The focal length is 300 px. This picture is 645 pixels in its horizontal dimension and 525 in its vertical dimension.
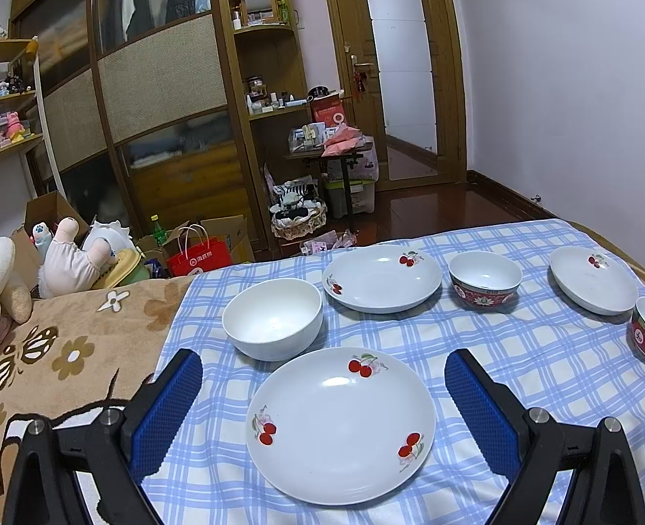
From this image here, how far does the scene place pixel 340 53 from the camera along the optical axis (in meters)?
1.591

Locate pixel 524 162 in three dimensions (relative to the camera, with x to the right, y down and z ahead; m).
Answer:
(1.231, -0.616, 1.472)

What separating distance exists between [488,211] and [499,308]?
1.606 m

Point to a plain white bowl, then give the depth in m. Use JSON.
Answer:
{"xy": [273, 318], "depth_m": 0.431}

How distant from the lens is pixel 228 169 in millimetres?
1384

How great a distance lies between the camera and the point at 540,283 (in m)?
0.388

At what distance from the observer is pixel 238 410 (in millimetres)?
300

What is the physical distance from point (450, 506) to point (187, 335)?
0.402m

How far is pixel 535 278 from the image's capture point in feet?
1.314

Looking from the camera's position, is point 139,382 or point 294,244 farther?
point 294,244

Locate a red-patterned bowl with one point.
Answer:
[485,279]

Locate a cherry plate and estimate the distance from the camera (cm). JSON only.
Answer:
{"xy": [341, 425], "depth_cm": 27.6}

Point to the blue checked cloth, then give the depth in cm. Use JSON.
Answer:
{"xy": [549, 379], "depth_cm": 25.0}

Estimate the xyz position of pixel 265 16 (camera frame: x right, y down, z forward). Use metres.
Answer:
(-0.295, -1.261, 1.154)

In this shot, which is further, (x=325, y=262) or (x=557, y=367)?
(x=325, y=262)

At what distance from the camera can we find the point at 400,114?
1895 mm

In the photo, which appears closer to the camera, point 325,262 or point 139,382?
point 139,382

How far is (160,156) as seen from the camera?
4.369 feet

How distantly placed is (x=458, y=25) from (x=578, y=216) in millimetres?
1541

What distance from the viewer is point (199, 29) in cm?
98.2

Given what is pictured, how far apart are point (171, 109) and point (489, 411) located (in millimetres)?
1518
